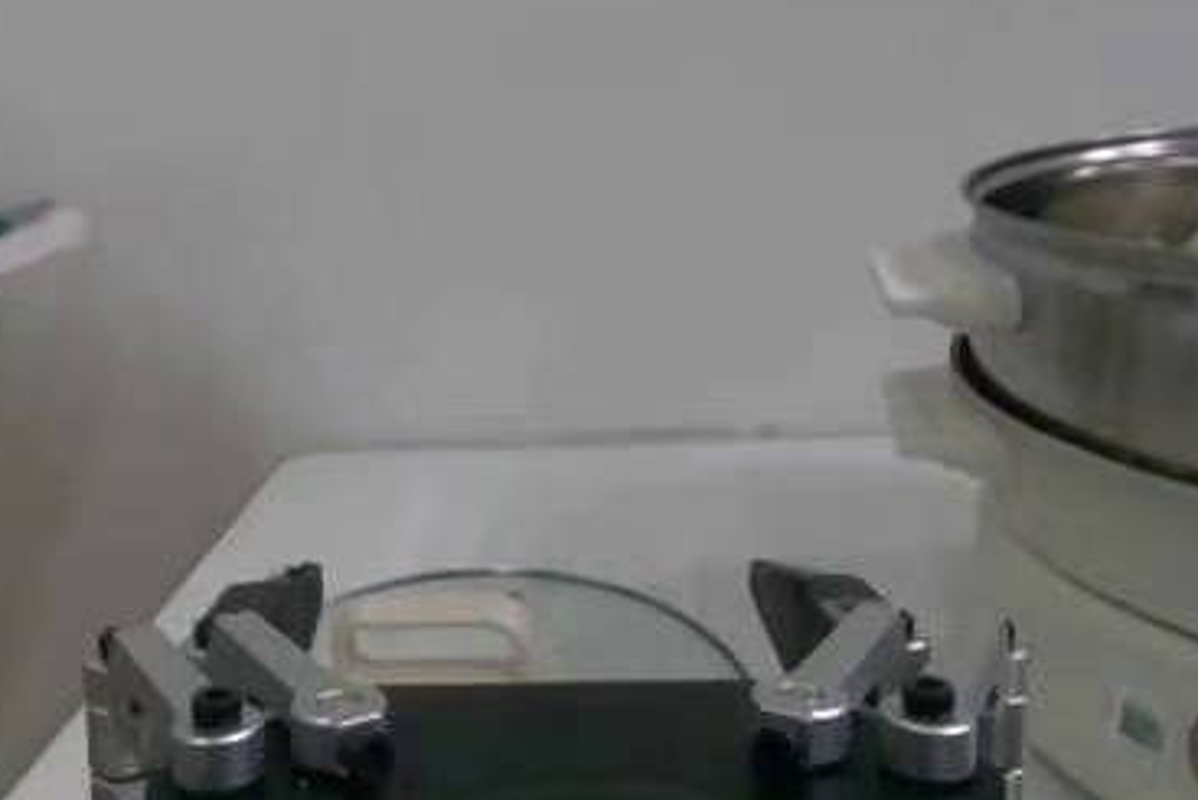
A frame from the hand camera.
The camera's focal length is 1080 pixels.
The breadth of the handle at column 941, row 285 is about 1.9 in.
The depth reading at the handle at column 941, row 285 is 15.4 in.
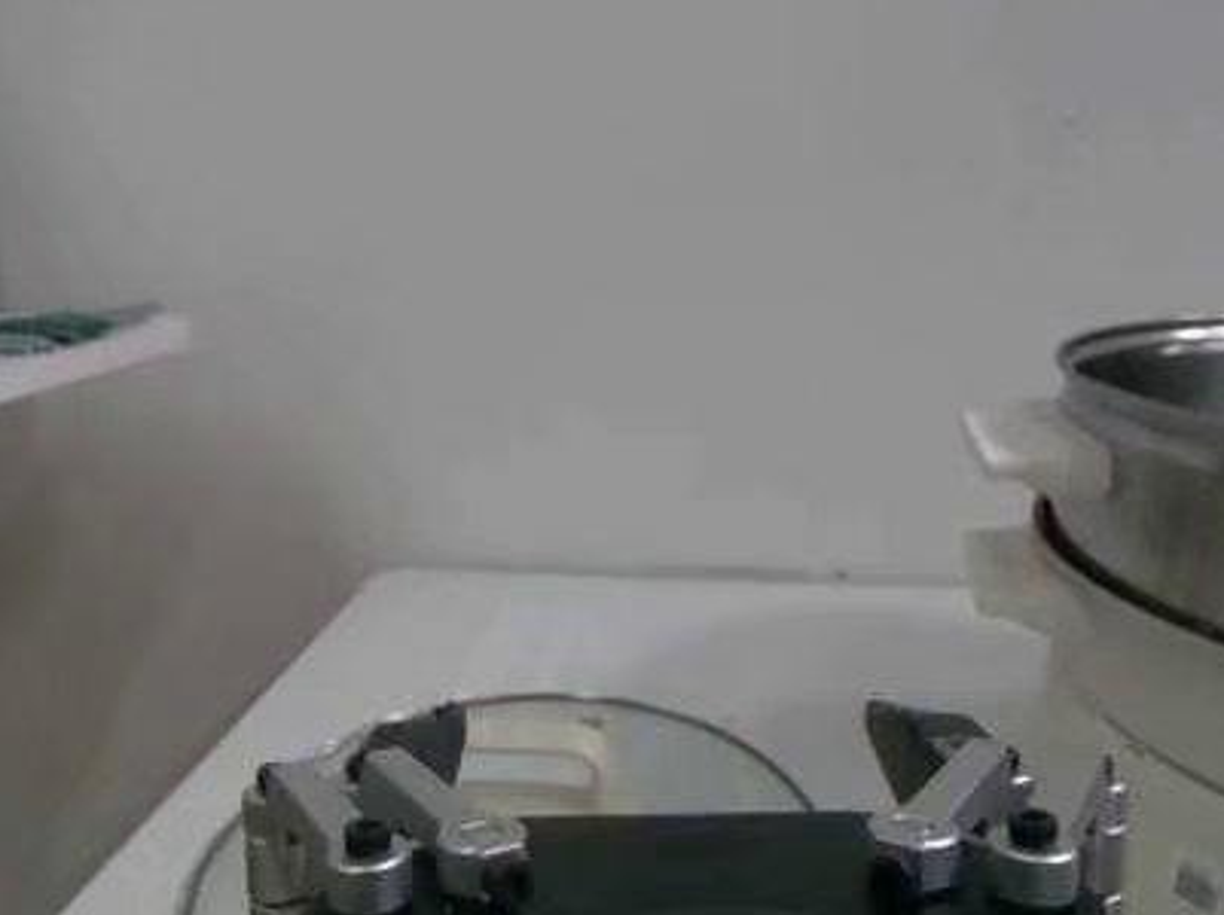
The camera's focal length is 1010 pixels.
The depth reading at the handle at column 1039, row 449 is 14.7 in.
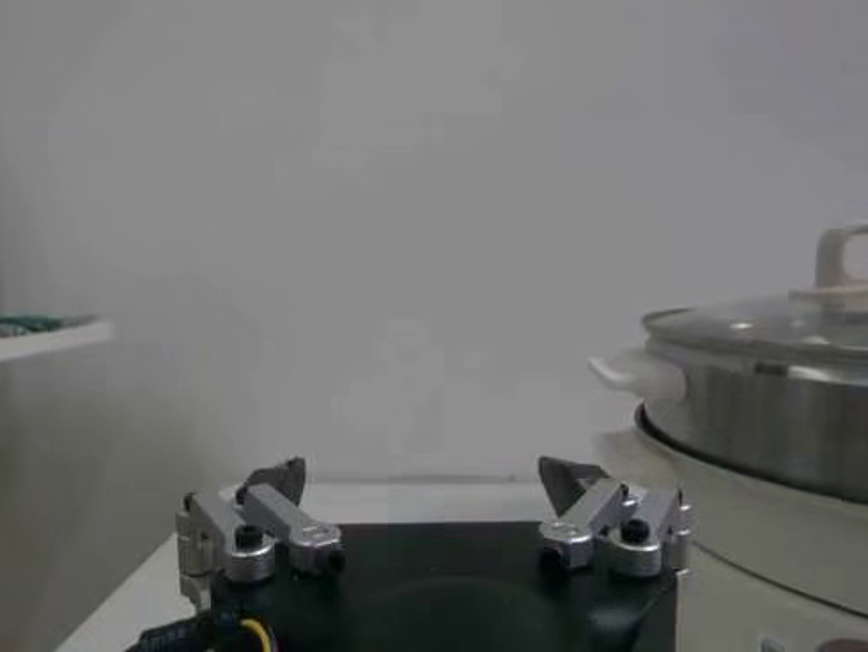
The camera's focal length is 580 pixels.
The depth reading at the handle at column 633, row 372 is 14.0 in.
